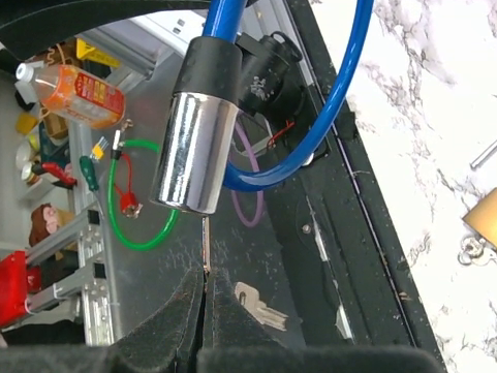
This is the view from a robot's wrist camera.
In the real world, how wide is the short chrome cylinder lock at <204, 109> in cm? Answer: 2.1 cm
